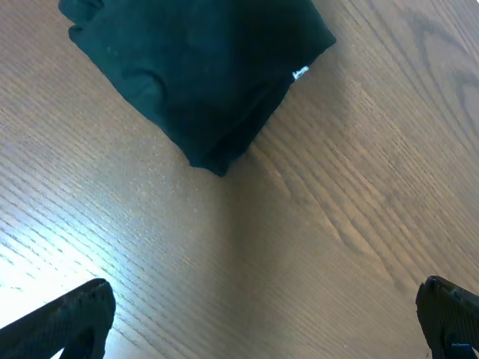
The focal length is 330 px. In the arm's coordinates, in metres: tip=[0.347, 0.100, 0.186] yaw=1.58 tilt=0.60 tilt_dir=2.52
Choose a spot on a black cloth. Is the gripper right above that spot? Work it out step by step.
Black cloth: pixel (199, 59)
Going straight down, the gripper lands at: (179, 223)
Error right in the picture ≈ 0.008 m
Error up in the picture ≈ 0.131 m
Picture right, in the arm's axes = (cos(yaw), sin(yaw)) = (cos(1.58), sin(1.58)) = (-0.009, 1.000)
Picture up, in the arm's axes = (-sin(yaw), cos(yaw)) = (-1.000, -0.009)
Move = error right × picture right + error up × picture up = 0.008 × (-0.009, 1.000) + 0.131 × (-1.000, -0.009) = (-0.131, 0.007) m
Target = tip + move = (0.347, 0.100) + (-0.131, 0.007) = (0.216, 0.107) m
Length of the move = √((-0.131)² + 0.007²) = 0.131 m
Lined up (within 0.02 m)? 0.131 ≥ 0.02, so no
